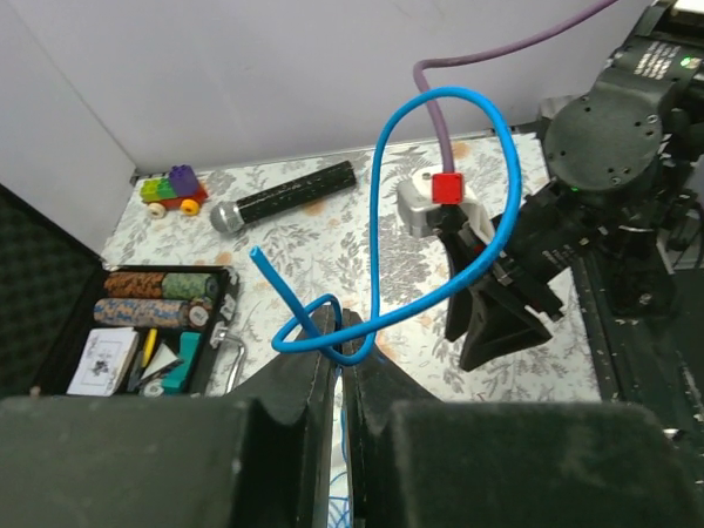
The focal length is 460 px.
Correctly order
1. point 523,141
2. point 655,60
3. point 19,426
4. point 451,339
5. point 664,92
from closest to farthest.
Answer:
point 19,426 → point 664,92 → point 655,60 → point 451,339 → point 523,141

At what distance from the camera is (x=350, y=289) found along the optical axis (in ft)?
2.003

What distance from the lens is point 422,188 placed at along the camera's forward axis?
303 millimetres

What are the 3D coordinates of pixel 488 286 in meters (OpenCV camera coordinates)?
(0.094, 0.016, 0.320)

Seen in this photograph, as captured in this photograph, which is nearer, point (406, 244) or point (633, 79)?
point (633, 79)

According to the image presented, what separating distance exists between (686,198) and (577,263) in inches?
5.39

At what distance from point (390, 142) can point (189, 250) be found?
0.375 m

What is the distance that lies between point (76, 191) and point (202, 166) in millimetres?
223

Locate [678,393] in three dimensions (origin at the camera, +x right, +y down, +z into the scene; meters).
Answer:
(0.324, 0.128, 0.457)

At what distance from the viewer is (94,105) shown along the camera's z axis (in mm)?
770

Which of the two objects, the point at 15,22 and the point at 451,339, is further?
the point at 15,22

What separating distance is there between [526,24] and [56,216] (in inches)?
29.41

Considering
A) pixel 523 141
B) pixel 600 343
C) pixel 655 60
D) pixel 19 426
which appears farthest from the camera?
pixel 523 141

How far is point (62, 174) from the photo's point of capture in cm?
71.3

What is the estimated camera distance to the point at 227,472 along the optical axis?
0.038 metres

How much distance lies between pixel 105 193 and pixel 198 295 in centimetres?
34.4

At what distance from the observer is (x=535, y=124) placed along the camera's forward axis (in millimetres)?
746

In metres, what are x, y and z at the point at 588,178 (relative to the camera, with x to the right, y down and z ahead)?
(0.129, -0.046, 0.252)

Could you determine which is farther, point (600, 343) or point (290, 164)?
point (290, 164)

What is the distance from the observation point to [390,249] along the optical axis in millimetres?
636

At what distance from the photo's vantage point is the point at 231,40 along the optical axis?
669 millimetres

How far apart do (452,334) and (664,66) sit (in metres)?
0.255

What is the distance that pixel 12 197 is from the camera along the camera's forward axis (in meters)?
0.566
